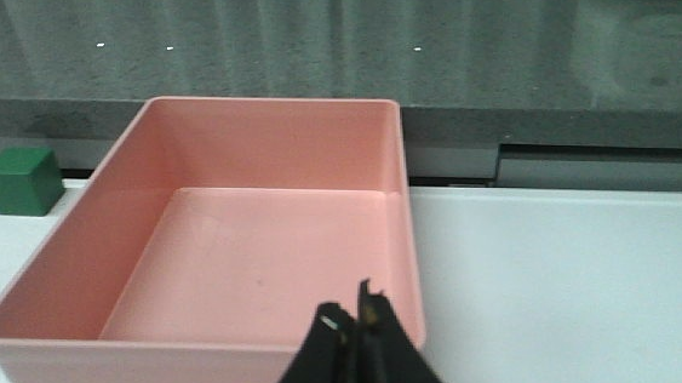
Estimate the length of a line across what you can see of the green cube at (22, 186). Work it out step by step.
Actual size ≈ 6.5 cm
Endpoints: (22, 148), (22, 215)
Size in pixels = 215 − 148 = 67 px
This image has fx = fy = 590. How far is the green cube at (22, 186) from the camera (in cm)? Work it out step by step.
Depth = focal length × actual size / size in pixels = 590 × 6.5 / 67 = 57.2 cm
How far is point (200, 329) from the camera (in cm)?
45.3
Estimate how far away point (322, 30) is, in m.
0.78
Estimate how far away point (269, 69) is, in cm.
66.3
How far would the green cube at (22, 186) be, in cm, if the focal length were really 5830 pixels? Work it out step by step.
Depth = focal length × actual size / size in pixels = 5830 × 6.5 / 67 = 565.6 cm
